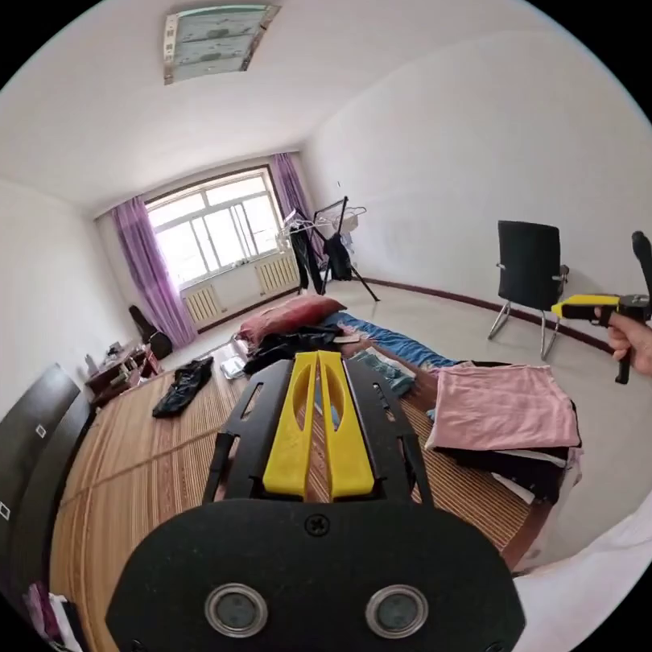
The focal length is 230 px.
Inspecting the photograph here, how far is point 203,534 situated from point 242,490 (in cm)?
1.9

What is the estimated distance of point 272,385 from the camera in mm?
96

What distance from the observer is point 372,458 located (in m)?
0.065

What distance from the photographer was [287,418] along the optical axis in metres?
0.080

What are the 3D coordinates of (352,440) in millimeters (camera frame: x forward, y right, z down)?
(72, 10, 39)

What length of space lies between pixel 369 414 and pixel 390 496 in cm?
3.3

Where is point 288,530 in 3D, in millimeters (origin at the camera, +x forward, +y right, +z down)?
(39, -8, 48)

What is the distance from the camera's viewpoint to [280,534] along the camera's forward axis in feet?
0.125

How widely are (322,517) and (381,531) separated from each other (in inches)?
0.60

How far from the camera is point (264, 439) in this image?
0.070 meters

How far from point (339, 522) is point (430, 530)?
2.4 centimetres

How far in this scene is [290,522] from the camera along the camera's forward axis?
1.61 inches

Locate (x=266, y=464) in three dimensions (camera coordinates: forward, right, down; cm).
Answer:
(6.3, -1.9, 4.4)

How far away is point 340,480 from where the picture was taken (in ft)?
0.193

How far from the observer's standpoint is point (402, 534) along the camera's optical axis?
0.125ft

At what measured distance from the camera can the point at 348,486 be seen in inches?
2.23
